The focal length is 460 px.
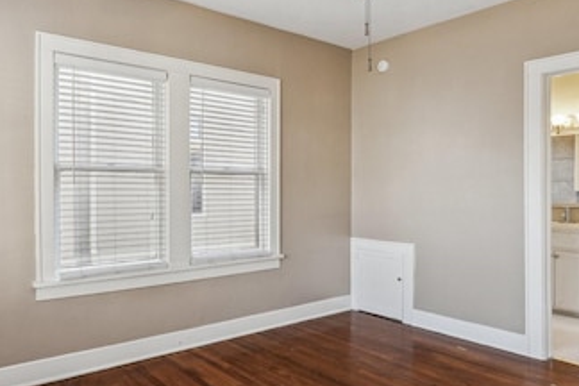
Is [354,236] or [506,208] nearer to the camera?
[506,208]

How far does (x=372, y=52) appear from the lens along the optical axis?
189 inches

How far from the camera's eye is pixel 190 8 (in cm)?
363

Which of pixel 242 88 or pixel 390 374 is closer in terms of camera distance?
pixel 390 374

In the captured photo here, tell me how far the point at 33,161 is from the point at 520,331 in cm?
382

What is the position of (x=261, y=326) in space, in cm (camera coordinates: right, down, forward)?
(-28, 121, 413)

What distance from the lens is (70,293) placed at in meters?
2.91

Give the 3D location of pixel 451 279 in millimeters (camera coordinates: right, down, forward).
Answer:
(1369, 765, 4248)

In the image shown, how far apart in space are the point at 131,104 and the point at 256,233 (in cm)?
162

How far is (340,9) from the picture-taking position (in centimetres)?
393

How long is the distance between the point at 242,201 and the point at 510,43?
2475 millimetres

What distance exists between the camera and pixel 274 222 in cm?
422

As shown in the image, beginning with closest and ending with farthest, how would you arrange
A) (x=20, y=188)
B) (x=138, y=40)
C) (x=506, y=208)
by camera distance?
1. (x=20, y=188)
2. (x=138, y=40)
3. (x=506, y=208)

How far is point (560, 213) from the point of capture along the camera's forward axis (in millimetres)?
6286

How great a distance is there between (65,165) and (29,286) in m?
0.83

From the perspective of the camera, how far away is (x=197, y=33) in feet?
12.0

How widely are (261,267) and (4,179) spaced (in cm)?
226

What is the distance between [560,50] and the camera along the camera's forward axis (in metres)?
3.68

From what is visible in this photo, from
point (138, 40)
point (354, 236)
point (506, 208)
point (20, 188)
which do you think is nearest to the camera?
point (20, 188)

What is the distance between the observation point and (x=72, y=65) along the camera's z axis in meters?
2.91

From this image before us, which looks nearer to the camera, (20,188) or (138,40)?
(20,188)

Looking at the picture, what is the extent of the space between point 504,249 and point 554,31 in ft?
5.48

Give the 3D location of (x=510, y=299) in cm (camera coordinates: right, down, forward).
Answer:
(170, 85, 391)
